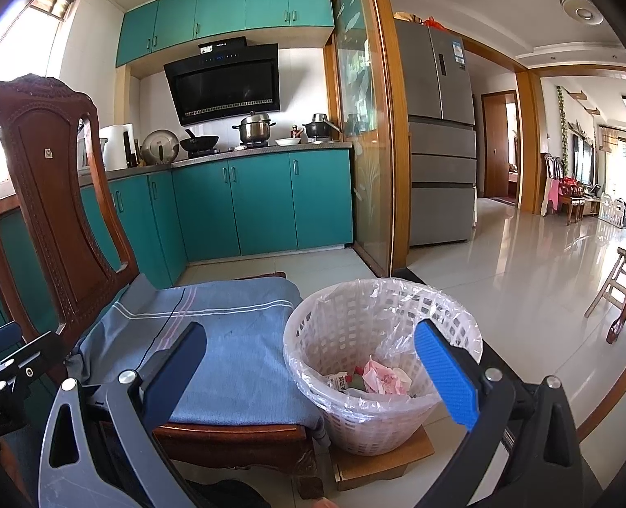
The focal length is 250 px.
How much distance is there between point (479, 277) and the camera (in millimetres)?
1367

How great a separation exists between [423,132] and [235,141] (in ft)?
4.877

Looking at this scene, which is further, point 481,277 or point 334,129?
point 334,129

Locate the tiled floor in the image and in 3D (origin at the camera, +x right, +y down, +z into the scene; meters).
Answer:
[519,296], at (1.238, 0.261, 1.106)

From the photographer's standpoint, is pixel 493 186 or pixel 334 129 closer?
pixel 334 129

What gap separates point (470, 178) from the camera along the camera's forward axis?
65.22 inches

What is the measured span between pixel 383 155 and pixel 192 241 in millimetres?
1405

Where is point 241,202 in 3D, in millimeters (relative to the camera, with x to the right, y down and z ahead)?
(-492, -354, 1656)

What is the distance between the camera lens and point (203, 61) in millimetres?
1328

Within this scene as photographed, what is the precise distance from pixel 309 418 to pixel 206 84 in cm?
214.6

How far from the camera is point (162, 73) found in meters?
1.554

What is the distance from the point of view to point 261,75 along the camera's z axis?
1.566 m

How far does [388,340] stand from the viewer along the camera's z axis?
450 millimetres

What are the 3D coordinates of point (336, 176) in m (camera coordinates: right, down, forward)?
(0.164, -0.544, 1.699)

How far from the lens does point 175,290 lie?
1.841ft

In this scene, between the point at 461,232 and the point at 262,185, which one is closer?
the point at 262,185

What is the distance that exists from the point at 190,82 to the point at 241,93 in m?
0.446

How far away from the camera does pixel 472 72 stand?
2.793 meters

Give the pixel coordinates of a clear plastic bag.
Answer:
[458, 313]
